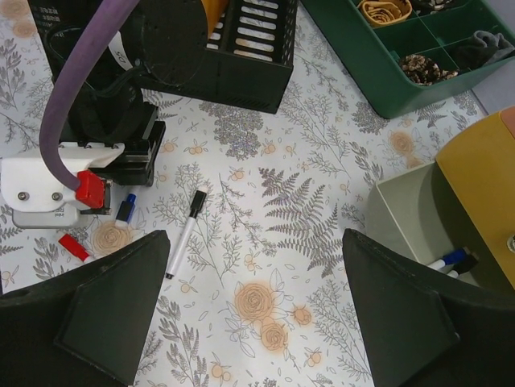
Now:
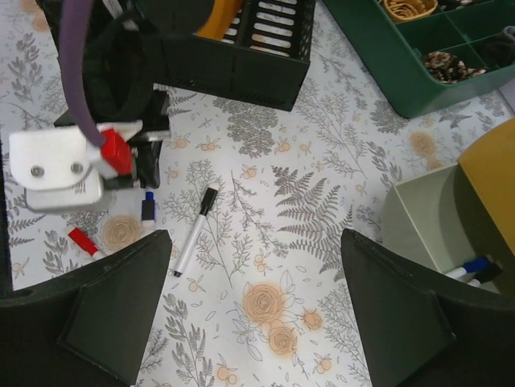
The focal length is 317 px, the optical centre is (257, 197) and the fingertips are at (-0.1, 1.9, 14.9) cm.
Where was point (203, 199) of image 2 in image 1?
[192, 202]
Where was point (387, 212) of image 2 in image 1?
[370, 209]
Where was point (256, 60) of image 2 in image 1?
[241, 65]
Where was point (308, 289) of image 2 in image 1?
[297, 286]
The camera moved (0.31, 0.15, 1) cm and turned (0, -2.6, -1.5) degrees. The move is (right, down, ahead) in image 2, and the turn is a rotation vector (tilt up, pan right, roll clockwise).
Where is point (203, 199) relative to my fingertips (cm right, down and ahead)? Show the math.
In image 1: (192, 202)
Lens distortion: small
With the camera's turn undone = (192, 202) rotated by (0, 2.6, 1.5) degrees = (207, 200)
Parallax in x = 207 - 203 = 4 px, too small to triangulate
Depth ≈ 35.9 cm
Right of the camera = (x - centre x) · depth / focal length = (203 - 257) · 35.9 / 317 = -6.1 cm
Down from the camera = (y - centre y) · depth / focal length = (199 - 197) · 35.9 / 317 = 0.2 cm
From the fingertips = (right, down, depth) - fingertips = (-6.1, 0.2, 35.9) - (-0.1, 1.9, 14.9) = (-6.0, -1.7, 21.0) cm
Is that point where the fingertips would close? no
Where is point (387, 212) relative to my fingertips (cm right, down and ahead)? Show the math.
In image 1: (370, 209)
Lens distortion: small
With the camera's turn undone = (370, 209) rotated by (0, 2.6, 1.5) degrees = (386, 212)
Parallax in x = 386 - 387 = -1 px, too small to triangulate
Depth ≈ 32.4 cm
Right of the camera = (x - centre x) · depth / focal length = (387 - 257) · 32.4 / 317 = 13.3 cm
Down from the camera = (y - centre y) · depth / focal length = (212 - 197) · 32.4 / 317 = 1.5 cm
From the fingertips = (right, down, depth) - fingertips = (13.3, 1.5, 32.4) - (-0.1, 1.9, 14.9) = (13.4, -0.4, 17.5) cm
Is that point where the fingertips would close? no
